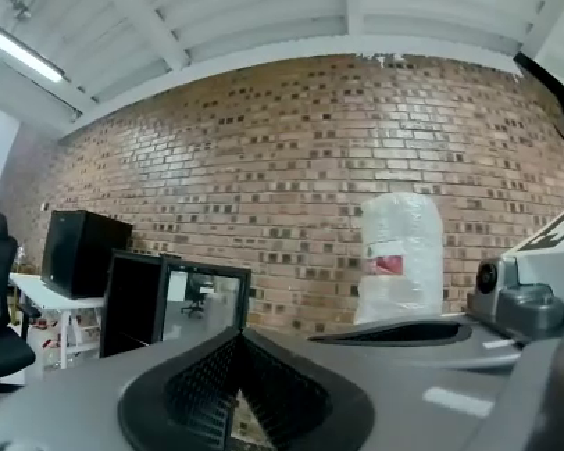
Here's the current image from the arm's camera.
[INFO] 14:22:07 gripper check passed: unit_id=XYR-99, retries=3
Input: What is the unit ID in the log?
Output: XYR-99
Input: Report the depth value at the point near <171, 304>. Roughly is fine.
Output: 0.62 m
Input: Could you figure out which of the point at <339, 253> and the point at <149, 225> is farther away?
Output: The point at <149, 225>
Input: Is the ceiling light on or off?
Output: on
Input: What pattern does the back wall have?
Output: brown bricks with scattered darker ones
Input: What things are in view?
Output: wrapped roll, black cabinets, white table, black chair, ceiling light
